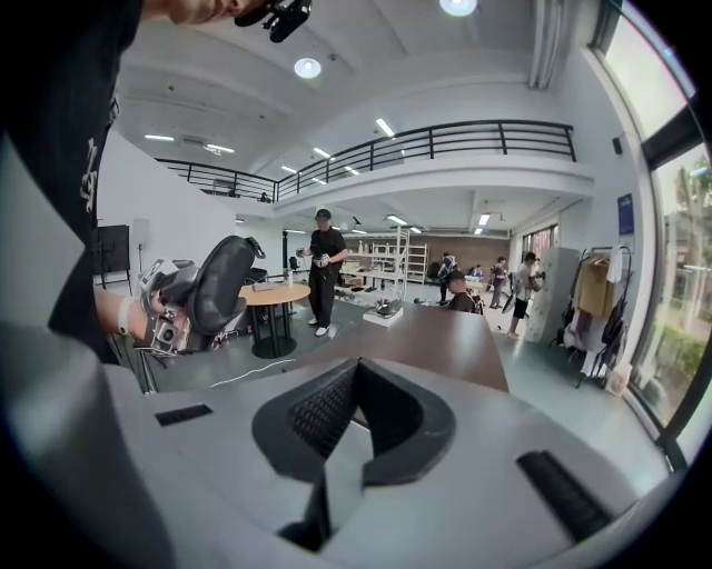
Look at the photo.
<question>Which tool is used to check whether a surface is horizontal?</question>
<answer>A spirit level</answer>
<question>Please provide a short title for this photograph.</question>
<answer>Open Workshop Viewed Past a Gripper</answer>
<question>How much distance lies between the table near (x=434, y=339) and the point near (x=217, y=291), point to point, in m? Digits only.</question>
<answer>0.95</answer>
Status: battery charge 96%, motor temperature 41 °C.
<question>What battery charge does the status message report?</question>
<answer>96%</answer>
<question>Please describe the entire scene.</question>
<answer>A fisheye view shows a spacious white room with tables, shelving and an upper level bordered by a black railing. A person dressed in black stands near a round wooden table, while other people are farther back in the room. A clothes rack stands near large windows on the right, and dark gripper jaws appear in the foreground.</answer>
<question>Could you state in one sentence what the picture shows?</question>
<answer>The picture shows a wide-angle view of a bright indoor workspace with several people in it and dark gripper jaws in the foreground.</answer>
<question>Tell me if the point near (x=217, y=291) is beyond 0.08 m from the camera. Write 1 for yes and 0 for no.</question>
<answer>1</answer>
